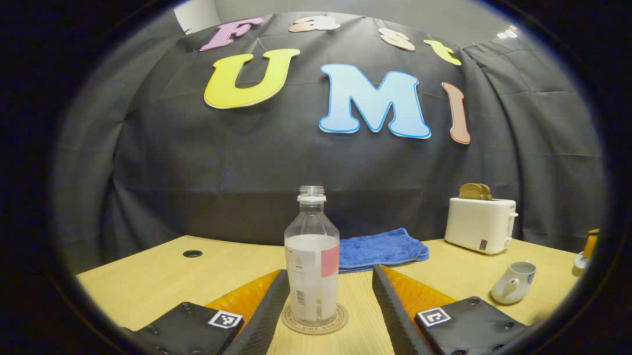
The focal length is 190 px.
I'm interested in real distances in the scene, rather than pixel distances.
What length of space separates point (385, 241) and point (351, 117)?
0.43m

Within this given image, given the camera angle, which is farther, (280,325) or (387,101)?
(387,101)

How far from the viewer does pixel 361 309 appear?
0.720ft

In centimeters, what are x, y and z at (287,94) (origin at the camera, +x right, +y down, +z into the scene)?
(-9.6, -31.3, 55.4)

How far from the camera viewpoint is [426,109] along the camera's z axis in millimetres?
558

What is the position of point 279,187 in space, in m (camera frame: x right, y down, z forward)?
(-0.106, 0.033, 0.532)

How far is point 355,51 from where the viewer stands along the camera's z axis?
574 millimetres

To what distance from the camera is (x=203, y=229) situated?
542 mm

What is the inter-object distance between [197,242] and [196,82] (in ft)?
2.38

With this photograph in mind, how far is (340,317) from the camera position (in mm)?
199

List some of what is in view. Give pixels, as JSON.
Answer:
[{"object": "clear plastic water bottle", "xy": [312, 256]}, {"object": "teapot", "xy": [513, 282]}, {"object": "pale wood-grain table", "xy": [145, 276]}]

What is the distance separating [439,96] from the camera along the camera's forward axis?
566 millimetres

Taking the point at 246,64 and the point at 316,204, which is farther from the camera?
the point at 246,64

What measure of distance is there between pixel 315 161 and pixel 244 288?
18.10 inches

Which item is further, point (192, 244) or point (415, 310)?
point (192, 244)

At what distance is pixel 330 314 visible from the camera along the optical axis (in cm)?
18.7

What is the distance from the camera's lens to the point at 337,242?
19.5cm

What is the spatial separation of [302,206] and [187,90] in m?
0.80
